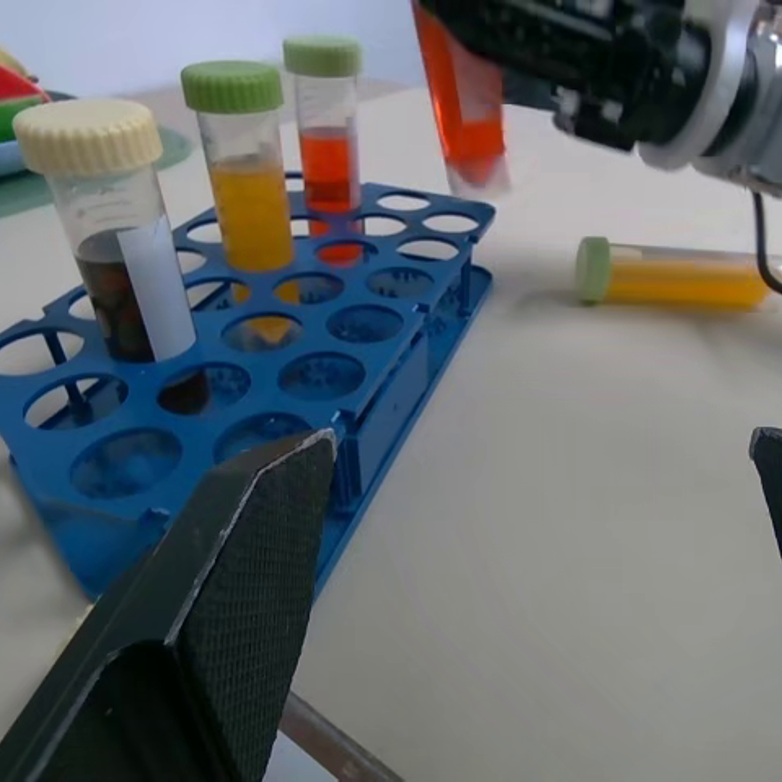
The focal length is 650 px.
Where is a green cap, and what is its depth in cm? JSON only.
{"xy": [222, 85], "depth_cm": 21.8}
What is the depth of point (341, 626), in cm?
18.2
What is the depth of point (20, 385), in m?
0.197
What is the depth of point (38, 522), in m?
0.209
